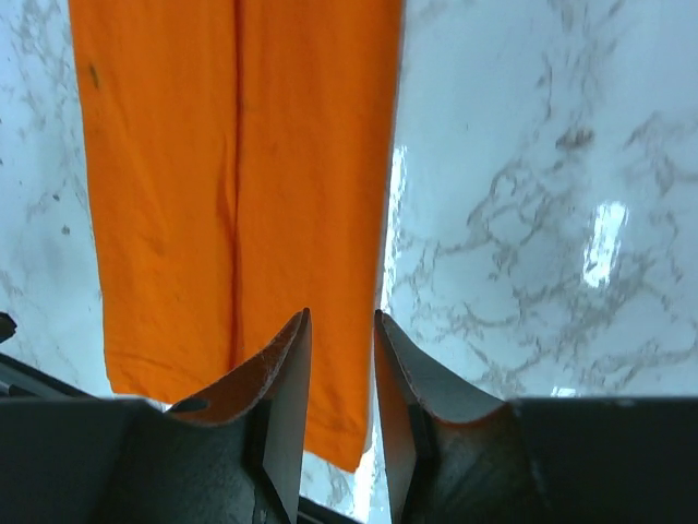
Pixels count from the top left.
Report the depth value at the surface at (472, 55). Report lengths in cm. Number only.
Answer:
17.3
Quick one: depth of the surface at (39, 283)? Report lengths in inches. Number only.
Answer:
13.8
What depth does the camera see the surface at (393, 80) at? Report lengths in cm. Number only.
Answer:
18.5
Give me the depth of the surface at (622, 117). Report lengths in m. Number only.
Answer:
0.156
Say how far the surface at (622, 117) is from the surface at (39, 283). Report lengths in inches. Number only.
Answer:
16.3
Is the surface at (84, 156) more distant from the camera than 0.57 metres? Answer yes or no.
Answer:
No
